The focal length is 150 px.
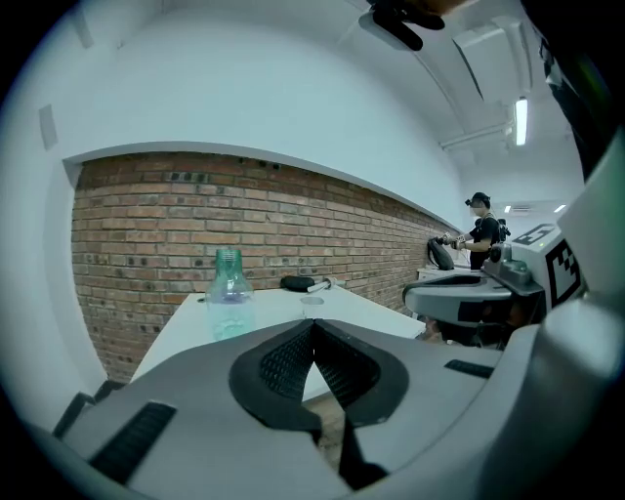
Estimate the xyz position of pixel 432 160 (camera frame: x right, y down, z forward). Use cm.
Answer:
(162.6, -118.6, 150.5)

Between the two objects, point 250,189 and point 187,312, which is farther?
point 250,189

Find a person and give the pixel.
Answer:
[481, 229]

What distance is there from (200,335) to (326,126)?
1.11m

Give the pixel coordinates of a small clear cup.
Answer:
(312,301)

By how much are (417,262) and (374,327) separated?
1.51m

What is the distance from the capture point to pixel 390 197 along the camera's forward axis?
1.22 metres

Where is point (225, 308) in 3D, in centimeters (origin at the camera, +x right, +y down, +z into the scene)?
(-21.0, 14.6, 31.5)

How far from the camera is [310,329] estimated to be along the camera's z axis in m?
0.10

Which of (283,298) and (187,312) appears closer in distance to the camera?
(187,312)

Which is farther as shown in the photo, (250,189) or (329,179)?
(329,179)

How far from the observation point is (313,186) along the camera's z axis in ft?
2.82

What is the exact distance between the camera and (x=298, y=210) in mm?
824

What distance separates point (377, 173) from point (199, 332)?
1.25m

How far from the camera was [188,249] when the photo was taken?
1.893 ft

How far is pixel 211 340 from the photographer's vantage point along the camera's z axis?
31.2 centimetres

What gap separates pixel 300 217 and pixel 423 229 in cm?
162.6

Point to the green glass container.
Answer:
[227, 293]

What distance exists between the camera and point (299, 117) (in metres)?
0.64

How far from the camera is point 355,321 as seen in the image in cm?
46.6
